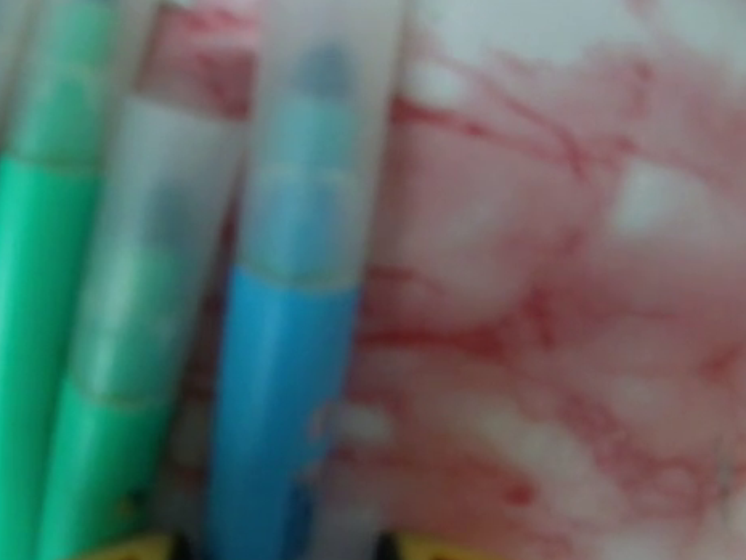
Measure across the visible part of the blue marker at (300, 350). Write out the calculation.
Actual span: about 1.5 cm
Opposite edges: (222, 339), (347, 358)
Apparent span = sqrt((347 - 222)^2 + (358 - 339)^2) = 126 px
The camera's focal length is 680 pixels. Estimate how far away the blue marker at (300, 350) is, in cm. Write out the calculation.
Distance = focal length * actual span / apparent span = 680 * 1.5 / 126 = 8.1 cm
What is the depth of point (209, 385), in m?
0.09
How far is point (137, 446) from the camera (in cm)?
8.2
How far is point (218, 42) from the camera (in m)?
0.08
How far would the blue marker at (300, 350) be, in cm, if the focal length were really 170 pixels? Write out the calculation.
Distance = focal length * actual span / apparent span = 170 * 1.5 / 126 = 2.0 cm
